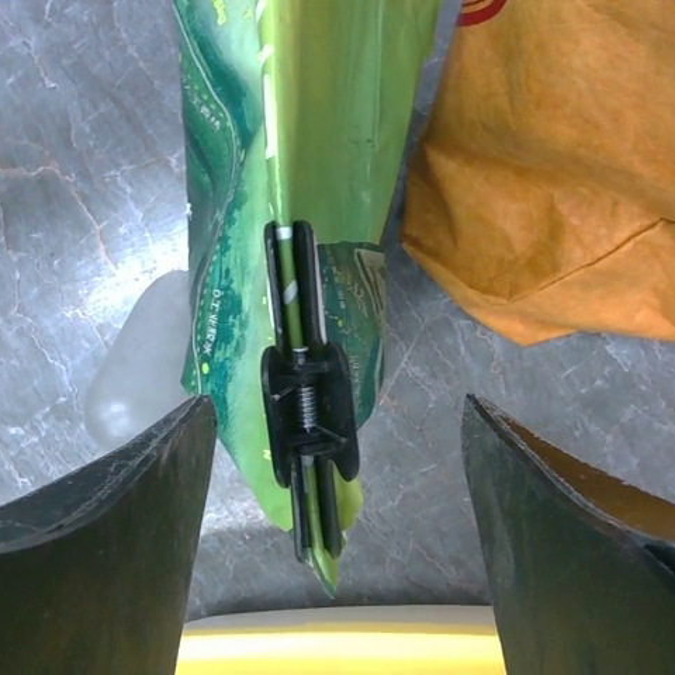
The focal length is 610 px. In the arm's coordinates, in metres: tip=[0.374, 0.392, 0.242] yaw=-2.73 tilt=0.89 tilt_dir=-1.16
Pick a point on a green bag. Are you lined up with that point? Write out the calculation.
Green bag: pixel (300, 66)
Going straight down, the gripper lands at: (337, 405)
Gap right in the picture ~ -0.010 m
Gap up in the picture ~ 0.095 m
Picture right, in the arm's axes = (cos(yaw), sin(yaw)) = (cos(-2.73), sin(-2.73)) = (-0.916, -0.400)
Picture up, in the arm's axes = (-sin(yaw), cos(yaw)) = (0.400, -0.916)
Move = gap right * picture right + gap up * picture up = -0.010 * (-0.916, -0.400) + 0.095 * (0.400, -0.916) = (0.047, -0.083) m
New position = tip + move = (0.374, 0.392) + (0.047, -0.083) = (0.421, 0.309) m
Distance to move = sqrt(0.047**2 + (-0.083)**2) = 0.095 m
Lined up (within 0.02 m)? 0.095 >= 0.02, so no
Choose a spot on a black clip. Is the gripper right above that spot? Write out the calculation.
Black clip: pixel (304, 371)
Going straight down, the gripper lands at: (337, 405)
Gap right in the picture ~ -0.009 m
Gap up in the picture ~ 0.008 m
Picture right, in the arm's axes = (cos(yaw), sin(yaw)) = (cos(-2.73), sin(-2.73)) = (-0.916, -0.400)
Picture up, in the arm's axes = (-sin(yaw), cos(yaw)) = (0.400, -0.916)
Move = gap right * picture right + gap up * picture up = -0.009 * (-0.916, -0.400) + 0.008 * (0.400, -0.916) = (0.011, -0.004) m
New position = tip + move = (0.374, 0.392) + (0.011, -0.004) = (0.385, 0.388) m
Distance to move = sqrt(0.011**2 + (-0.004)**2) = 0.012 m
Lined up (within 0.02 m)? 0.012 < 0.02, so yes
